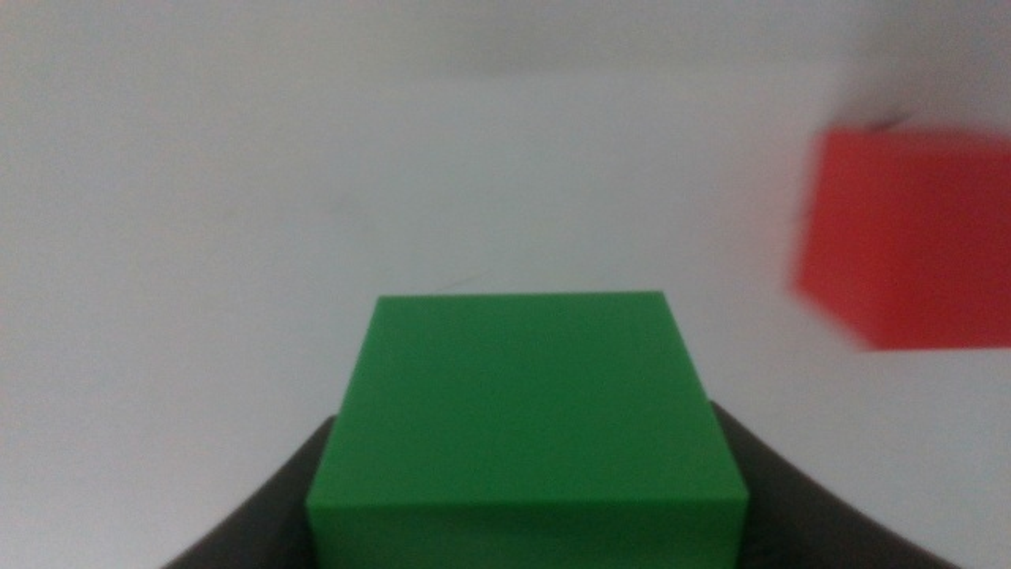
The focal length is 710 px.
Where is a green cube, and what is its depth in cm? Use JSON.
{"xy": [528, 452], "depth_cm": 9.4}
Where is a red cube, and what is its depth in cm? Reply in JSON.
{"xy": [907, 245], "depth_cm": 17.0}
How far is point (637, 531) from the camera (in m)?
0.09
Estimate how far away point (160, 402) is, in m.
0.22
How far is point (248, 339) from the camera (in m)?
0.22
